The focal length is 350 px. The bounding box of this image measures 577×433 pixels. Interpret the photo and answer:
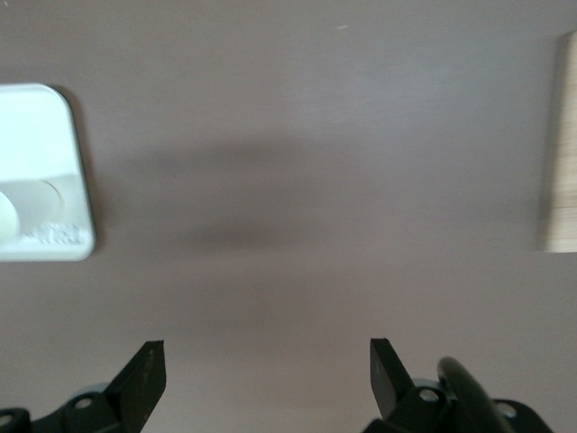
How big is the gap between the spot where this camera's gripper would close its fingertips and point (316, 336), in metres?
0.331

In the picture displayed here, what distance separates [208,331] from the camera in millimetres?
487

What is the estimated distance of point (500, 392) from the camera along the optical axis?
0.474 metres

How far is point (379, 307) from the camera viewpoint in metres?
0.455

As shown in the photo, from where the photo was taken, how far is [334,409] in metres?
0.504

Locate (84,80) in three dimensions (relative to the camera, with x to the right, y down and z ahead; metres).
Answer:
(-0.244, -0.162, 0.409)

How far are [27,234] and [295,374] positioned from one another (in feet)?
1.357

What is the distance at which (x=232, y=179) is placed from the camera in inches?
16.77

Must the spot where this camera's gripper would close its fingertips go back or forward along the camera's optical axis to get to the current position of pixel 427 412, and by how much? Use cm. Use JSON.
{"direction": "back", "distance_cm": 6.8}

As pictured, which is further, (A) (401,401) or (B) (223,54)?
(B) (223,54)

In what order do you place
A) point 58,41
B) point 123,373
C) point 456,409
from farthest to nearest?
point 58,41 > point 123,373 > point 456,409

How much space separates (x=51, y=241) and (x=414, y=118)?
0.487 meters

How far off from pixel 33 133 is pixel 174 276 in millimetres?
246

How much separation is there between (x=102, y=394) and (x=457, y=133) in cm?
40.4

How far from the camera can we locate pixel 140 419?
12.4cm

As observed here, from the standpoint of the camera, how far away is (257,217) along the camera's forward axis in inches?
17.19

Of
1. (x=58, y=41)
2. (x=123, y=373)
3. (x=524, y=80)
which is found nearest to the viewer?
(x=123, y=373)

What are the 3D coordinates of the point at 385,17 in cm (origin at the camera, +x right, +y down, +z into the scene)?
(10.0, -21.2, 36.7)

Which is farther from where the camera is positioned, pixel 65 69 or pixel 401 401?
pixel 65 69

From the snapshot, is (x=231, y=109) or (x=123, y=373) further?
(x=231, y=109)

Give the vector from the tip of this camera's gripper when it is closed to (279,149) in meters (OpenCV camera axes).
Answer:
(-0.003, -0.141, 0.248)

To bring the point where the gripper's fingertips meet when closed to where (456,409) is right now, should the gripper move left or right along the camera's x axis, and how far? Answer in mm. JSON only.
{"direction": "right", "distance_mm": 58}

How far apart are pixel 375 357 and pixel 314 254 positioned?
1.008 ft

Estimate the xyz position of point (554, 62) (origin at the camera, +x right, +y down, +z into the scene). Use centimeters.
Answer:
(27.7, -16.4, 36.5)

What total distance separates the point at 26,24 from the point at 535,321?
712 mm

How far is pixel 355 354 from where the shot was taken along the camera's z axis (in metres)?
0.477

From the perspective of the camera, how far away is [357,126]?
0.398m
